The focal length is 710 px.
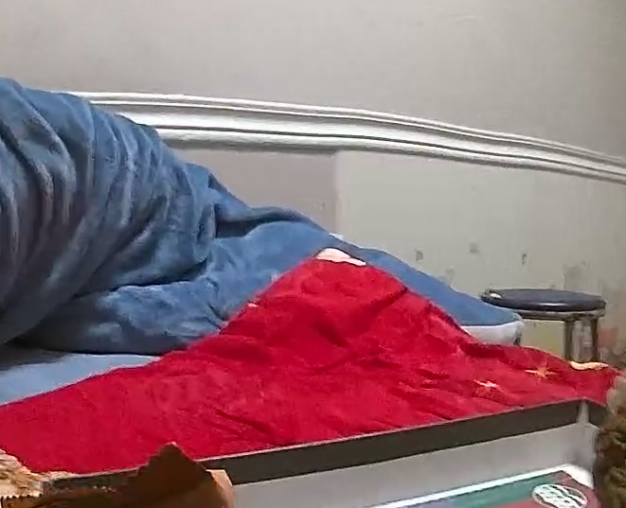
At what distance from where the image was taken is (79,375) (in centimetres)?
65.2

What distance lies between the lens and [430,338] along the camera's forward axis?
69.9 cm

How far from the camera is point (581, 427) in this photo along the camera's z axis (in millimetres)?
428

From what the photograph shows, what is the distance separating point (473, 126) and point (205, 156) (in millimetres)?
875

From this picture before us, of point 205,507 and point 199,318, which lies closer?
point 205,507

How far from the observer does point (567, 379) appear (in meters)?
0.60

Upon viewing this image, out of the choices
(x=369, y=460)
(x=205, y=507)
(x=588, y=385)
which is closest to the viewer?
(x=205, y=507)

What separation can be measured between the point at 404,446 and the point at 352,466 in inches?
1.35

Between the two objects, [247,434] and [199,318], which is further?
[199,318]

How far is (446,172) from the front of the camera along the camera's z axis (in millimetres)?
1829

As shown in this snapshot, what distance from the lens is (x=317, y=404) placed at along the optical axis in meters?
0.53

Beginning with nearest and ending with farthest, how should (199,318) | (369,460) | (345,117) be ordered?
(369,460)
(199,318)
(345,117)

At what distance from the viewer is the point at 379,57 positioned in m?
1.68

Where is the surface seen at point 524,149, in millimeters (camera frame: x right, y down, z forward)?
(647, -327, 2070)

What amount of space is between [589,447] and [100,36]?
111.3cm

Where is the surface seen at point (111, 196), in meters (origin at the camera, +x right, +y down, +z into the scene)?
(-0.215, -0.066, 0.743)

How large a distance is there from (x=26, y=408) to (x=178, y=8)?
103.5cm

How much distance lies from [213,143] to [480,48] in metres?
0.97

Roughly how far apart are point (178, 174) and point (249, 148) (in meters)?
0.55

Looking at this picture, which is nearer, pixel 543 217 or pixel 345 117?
pixel 345 117

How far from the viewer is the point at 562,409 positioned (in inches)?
16.68

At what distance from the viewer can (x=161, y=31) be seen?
4.297 ft

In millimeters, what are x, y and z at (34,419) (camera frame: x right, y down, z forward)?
(-201, 119, 475)
